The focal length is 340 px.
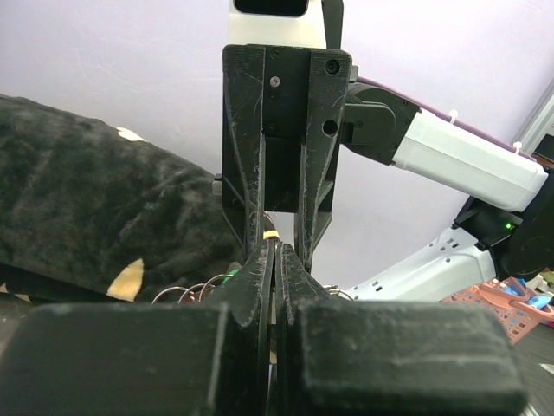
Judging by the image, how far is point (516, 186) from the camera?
13.41 inches

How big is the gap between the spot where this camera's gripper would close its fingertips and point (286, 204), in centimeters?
7.6

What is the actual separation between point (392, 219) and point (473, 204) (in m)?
0.309

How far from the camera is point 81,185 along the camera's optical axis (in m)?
0.400

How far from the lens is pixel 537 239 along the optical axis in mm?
354

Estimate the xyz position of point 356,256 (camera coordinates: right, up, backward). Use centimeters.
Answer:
(17.2, -10.1, -73.6)

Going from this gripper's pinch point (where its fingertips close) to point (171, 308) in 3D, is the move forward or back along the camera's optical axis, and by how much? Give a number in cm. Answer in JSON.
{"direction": "back", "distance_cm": 11.5}

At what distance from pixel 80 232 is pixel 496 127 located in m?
0.710

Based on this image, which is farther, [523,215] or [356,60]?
[356,60]

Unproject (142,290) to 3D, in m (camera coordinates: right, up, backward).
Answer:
(-0.159, -0.096, -0.399)

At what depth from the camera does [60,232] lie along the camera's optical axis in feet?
1.238

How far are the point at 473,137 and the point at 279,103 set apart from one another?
22.4 cm

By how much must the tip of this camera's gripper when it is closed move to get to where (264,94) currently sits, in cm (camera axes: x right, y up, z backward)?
(-0.5, 7.9, -3.4)

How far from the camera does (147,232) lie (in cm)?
40.5

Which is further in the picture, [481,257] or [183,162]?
[183,162]

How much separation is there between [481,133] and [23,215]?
19.36 inches

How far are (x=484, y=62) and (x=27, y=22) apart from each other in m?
0.845

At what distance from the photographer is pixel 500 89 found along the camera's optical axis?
0.613 meters

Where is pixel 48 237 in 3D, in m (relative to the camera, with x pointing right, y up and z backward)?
(-0.255, -0.032, -0.374)

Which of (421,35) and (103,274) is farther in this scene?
(421,35)

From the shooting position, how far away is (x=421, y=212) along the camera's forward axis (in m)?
0.694

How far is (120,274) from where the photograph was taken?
15.47 inches

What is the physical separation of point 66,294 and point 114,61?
0.457 metres

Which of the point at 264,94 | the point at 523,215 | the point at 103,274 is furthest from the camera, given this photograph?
the point at 103,274

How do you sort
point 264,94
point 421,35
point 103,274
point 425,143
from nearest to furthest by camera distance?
point 264,94
point 425,143
point 103,274
point 421,35

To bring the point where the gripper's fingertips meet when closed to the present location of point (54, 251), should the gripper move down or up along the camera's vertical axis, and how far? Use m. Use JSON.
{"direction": "down", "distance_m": 0.030}

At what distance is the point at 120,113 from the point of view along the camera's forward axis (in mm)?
675
